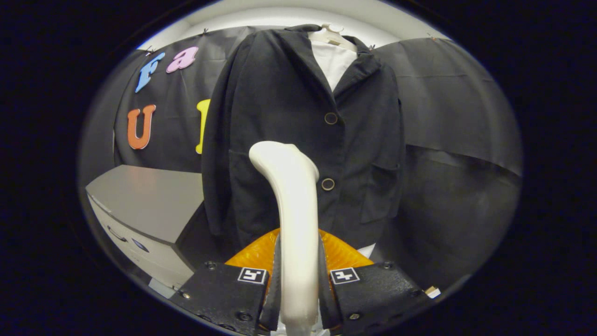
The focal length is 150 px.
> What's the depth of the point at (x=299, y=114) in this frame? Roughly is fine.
0.23 metres.
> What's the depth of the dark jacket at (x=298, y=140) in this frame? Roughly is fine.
0.23 metres.
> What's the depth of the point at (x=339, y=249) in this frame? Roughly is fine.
0.09 metres.
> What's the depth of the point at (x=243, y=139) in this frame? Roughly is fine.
0.23 metres.
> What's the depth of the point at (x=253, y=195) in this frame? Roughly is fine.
0.24 metres.
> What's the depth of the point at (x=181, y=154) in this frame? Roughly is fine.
0.59 metres.
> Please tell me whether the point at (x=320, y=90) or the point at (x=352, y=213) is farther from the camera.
The point at (x=352, y=213).
